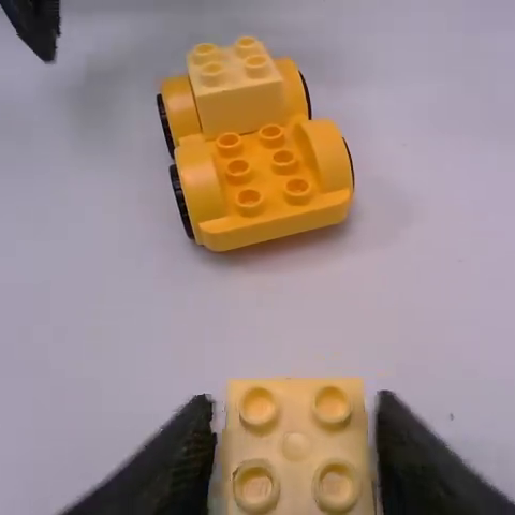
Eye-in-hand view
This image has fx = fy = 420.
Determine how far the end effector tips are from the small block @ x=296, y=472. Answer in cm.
1.1 cm, roughly.
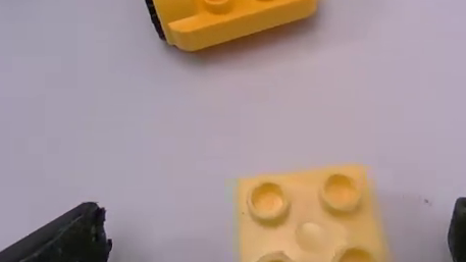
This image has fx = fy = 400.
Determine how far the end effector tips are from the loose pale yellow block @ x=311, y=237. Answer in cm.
1.0 cm, roughly.
